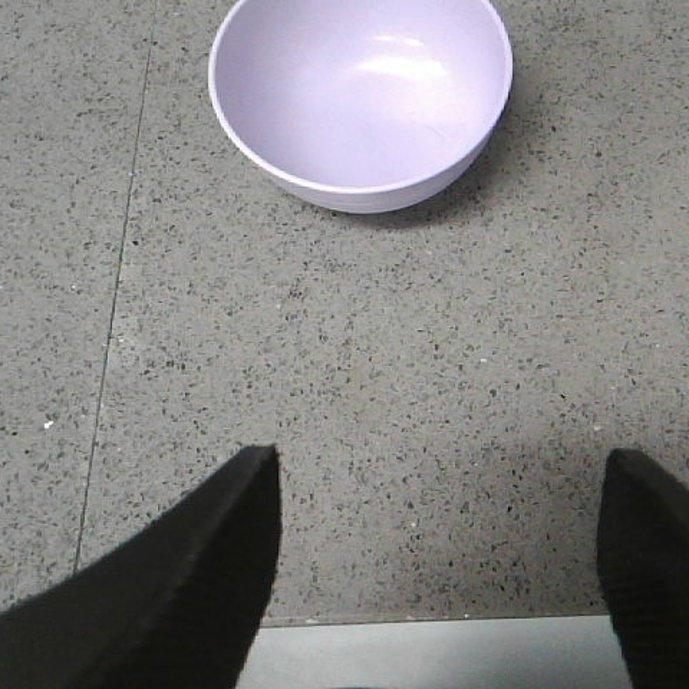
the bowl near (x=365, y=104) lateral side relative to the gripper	left
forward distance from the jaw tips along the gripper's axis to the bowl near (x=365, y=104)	27.7 cm
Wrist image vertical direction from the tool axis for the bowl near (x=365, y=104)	up
